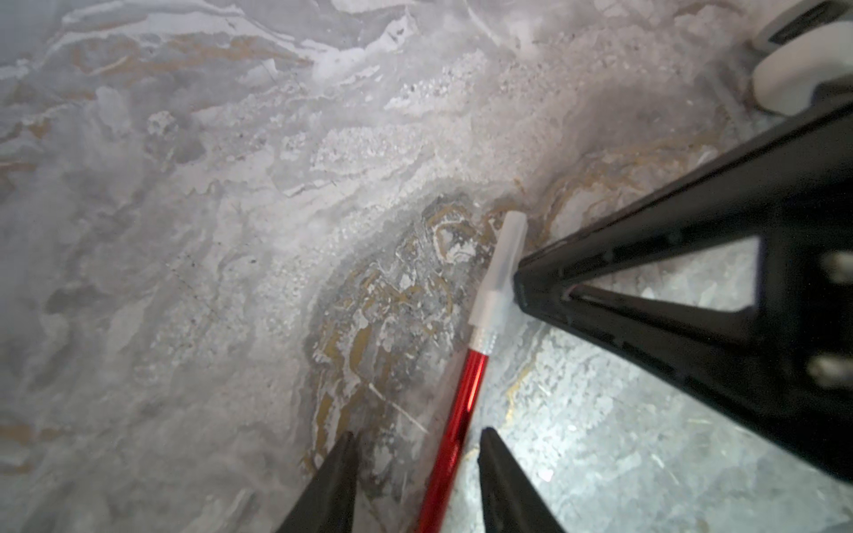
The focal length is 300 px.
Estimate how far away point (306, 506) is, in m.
0.066
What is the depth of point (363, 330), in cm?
10.2
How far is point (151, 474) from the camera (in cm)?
8.9
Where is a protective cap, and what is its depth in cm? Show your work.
Location: (493, 300)
Endpoints: (484, 329), (523, 213)
Apparent size = sqrt((523 - 484)**2 + (329 - 213)**2) = 122 px
Actual size ~ 4.3 cm
Depth = focal length * actual size / apparent size = 300 * 4.3 / 122 = 10.6 cm
